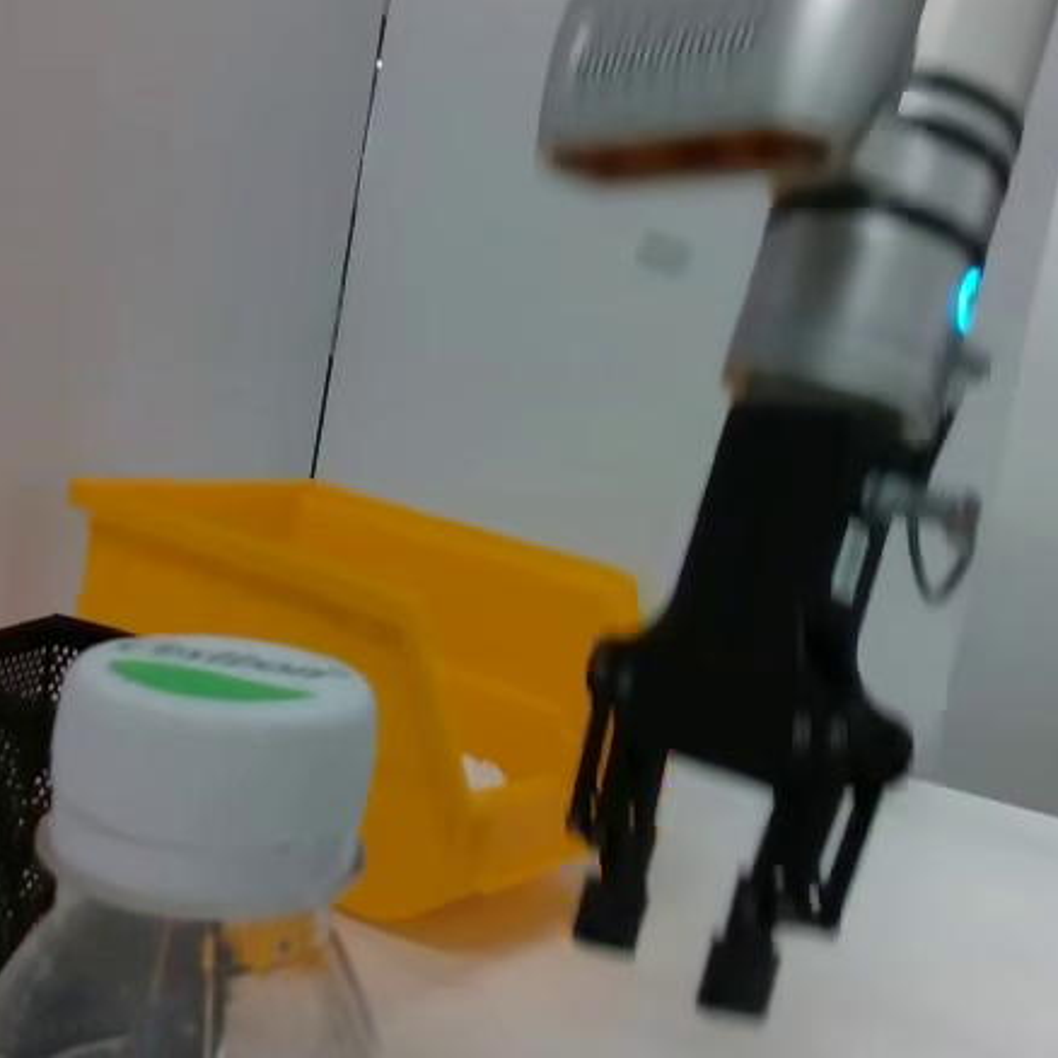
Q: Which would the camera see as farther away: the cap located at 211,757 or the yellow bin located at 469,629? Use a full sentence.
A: Of the cap located at 211,757 and the yellow bin located at 469,629, the one with the larger depth is the yellow bin.
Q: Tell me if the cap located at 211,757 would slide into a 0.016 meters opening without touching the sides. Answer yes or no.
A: No
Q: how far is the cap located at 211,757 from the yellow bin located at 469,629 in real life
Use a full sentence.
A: The distance separating the yellow bin located at 469,629 and the cap located at 211,757 is roughly 20.3 inches.
